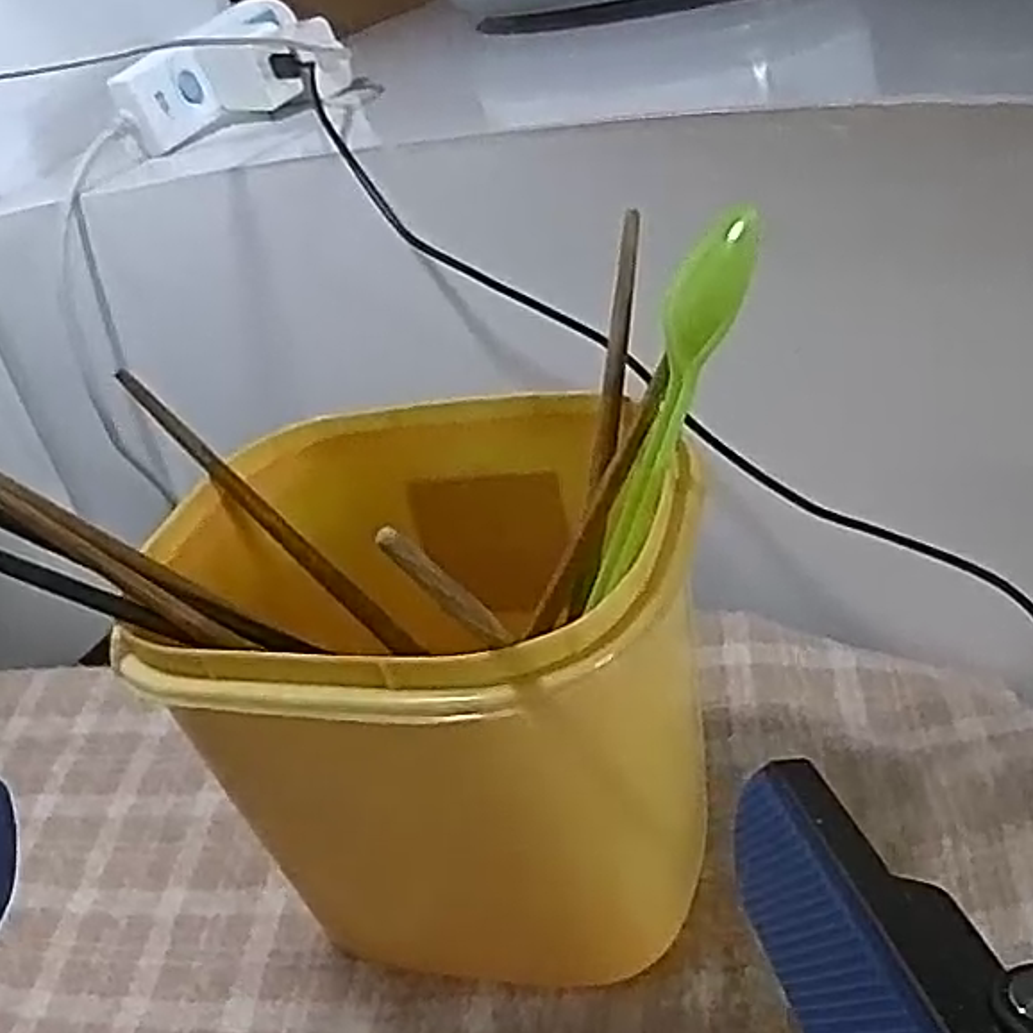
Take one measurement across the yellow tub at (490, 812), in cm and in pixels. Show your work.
Actual span ≈ 16.5 cm
Edge pixels: (406, 408), (412, 969)
Span in the image = √((412 - 406)² + (969 - 408)²) = 561 px
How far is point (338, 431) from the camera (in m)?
0.328
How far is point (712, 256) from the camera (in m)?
0.216
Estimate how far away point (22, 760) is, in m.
0.456
